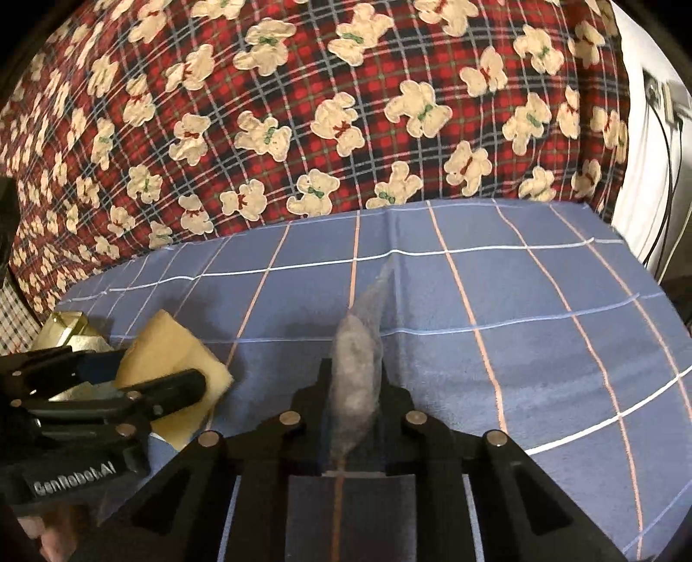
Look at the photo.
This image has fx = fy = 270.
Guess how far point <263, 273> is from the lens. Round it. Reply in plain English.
I'd estimate 10 in.

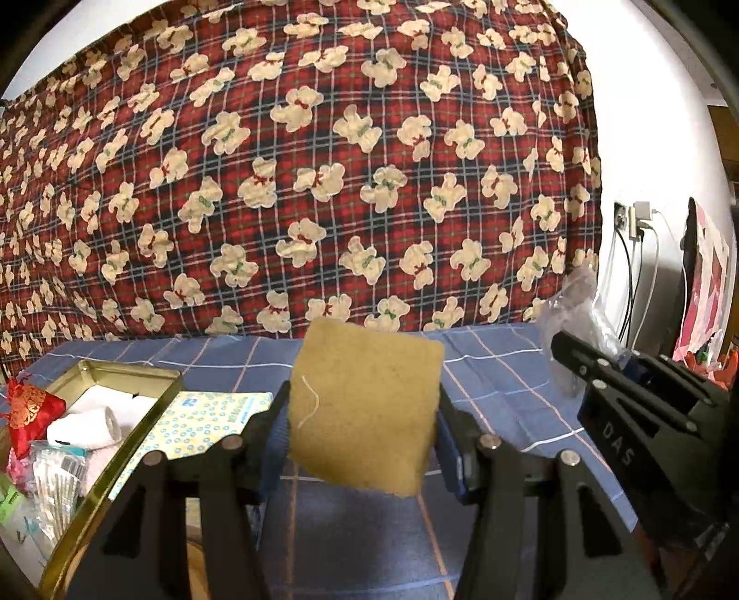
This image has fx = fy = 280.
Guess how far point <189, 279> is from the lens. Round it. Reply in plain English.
I'd estimate 15 in.

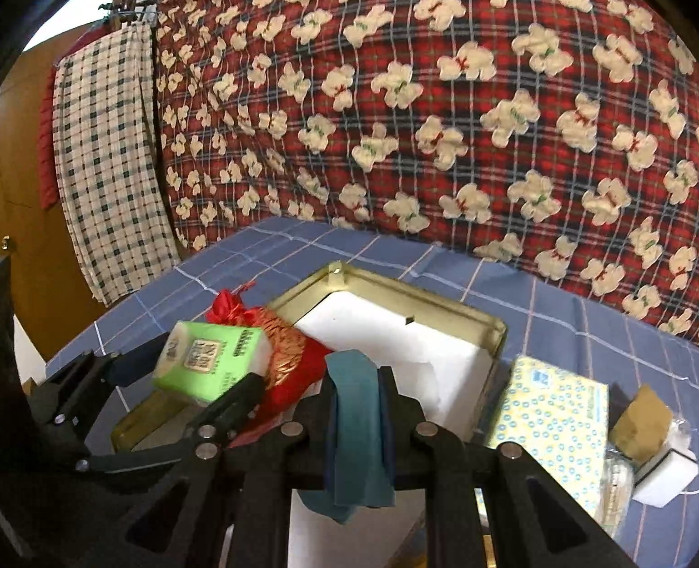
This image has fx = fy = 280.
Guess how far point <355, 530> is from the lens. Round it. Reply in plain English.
I'd estimate 5 in.

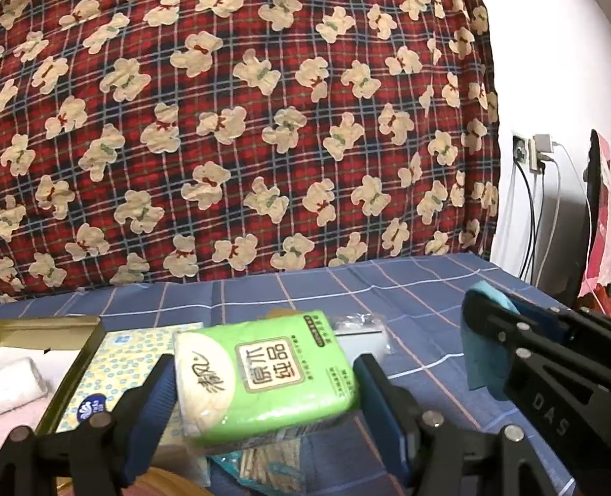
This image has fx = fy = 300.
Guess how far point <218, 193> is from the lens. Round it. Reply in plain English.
I'd estimate 17 in.

